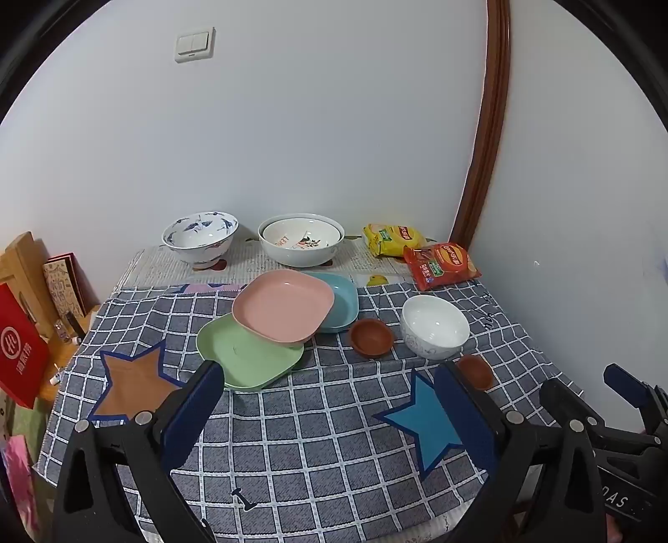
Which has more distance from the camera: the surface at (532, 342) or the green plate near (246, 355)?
The surface at (532, 342) is deeper.
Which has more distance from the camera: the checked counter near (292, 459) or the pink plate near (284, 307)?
The pink plate is deeper.
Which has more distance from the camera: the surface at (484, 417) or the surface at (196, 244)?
The surface at (196, 244) is deeper.
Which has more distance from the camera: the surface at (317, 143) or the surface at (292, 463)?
The surface at (317, 143) is deeper.
